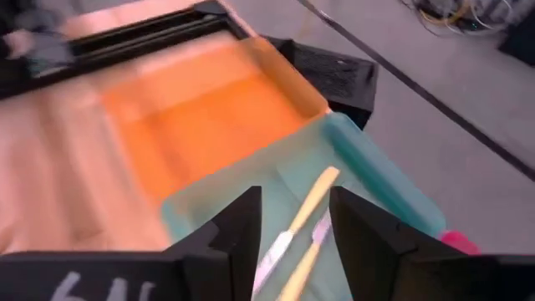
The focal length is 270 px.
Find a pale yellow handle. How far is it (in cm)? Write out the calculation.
Location: (329, 175)
Endpoints: (292, 231), (334, 167)
Apparent span = √((334 − 292)² + (231 − 167)²) = 77 px
Real span ≈ 10.6 cm
Depth = focal length × real span / apparent span = 270 × 10.6 / 77 = 37.2 cm
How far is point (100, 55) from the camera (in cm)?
46.0
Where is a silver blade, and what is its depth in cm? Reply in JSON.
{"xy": [322, 227], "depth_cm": 33.8}
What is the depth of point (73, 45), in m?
0.47
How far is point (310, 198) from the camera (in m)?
0.35
